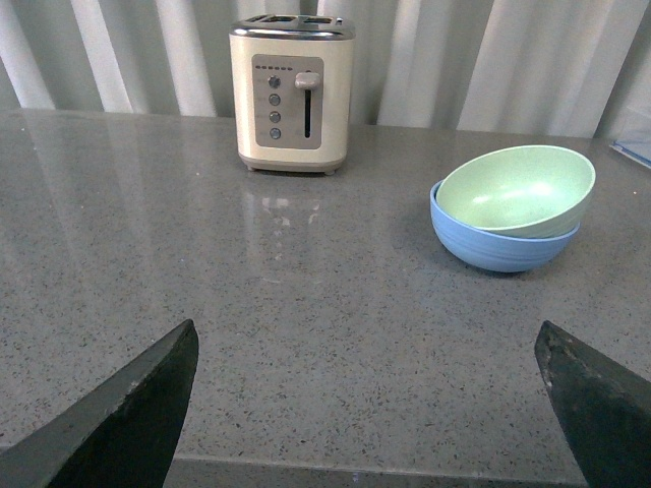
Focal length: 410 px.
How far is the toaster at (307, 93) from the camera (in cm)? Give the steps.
Actual size ≈ 14.2 cm
Opposite edges: (234, 90), (349, 96)
Size in pixels = √((349 − 234)² + (96 − 90)²) = 115 px
Distance from the camera = focal length × actual size ÷ size in pixels = 410 × 14.2 ÷ 115 = 50.6 cm
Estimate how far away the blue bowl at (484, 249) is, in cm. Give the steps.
Actual size ≈ 11.2 cm
Opposite edges: (431, 215), (556, 254)
Size in pixels = √((556 − 431)² + (254 − 215)²) = 131 px
Distance from the camera = focal length × actual size ÷ size in pixels = 410 × 11.2 ÷ 131 = 35.1 cm
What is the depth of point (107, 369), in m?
0.274
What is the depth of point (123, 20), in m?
0.724
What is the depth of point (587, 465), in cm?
8.4
